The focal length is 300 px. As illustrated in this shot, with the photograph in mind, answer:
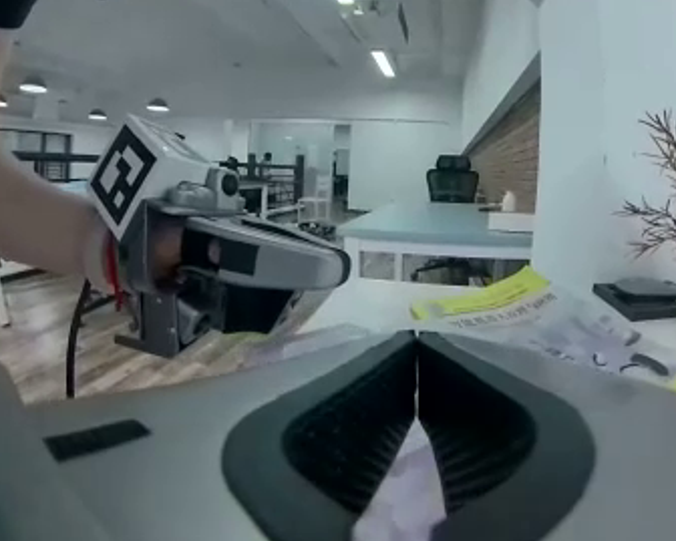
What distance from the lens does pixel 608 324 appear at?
250 millimetres

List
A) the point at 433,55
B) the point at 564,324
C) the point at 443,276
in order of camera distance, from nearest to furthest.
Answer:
1. the point at 564,324
2. the point at 443,276
3. the point at 433,55

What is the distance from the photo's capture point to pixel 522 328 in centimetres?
28.7

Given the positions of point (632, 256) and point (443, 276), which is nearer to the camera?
point (632, 256)

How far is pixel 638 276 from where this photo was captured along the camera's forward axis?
14.08 inches

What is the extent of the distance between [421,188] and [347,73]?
212.7cm

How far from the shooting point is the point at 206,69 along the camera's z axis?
4417mm

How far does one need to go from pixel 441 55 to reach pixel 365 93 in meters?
1.33

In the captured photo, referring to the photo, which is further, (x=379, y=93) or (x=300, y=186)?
(x=300, y=186)

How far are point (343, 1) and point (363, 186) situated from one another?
101.59 inches

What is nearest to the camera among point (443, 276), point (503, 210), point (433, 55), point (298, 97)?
point (503, 210)

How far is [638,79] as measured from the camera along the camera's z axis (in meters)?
0.27

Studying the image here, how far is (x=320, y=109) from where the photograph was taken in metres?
4.22

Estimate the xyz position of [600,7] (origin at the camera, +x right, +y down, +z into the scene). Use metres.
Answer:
(0.416, -0.418, 0.247)

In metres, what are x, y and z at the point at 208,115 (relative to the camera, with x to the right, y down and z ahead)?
(-2.229, -2.369, 4.514)

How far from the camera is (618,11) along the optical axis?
0.771 feet

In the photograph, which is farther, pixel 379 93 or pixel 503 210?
pixel 379 93

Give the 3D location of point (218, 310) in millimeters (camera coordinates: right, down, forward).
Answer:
(-83, 29, 219)

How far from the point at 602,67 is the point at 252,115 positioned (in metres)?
4.96

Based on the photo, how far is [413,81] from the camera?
3.81 meters

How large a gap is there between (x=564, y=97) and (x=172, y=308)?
2.540 ft

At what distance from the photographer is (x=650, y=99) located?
10.52 inches

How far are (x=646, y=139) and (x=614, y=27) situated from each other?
20.6 centimetres
